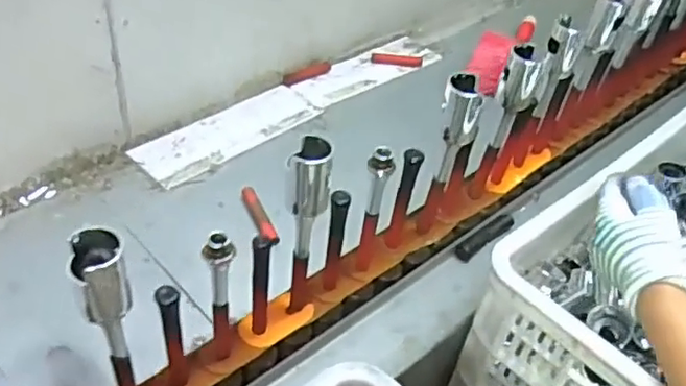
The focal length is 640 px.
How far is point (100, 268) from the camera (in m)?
0.460
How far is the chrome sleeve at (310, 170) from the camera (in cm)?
57.9
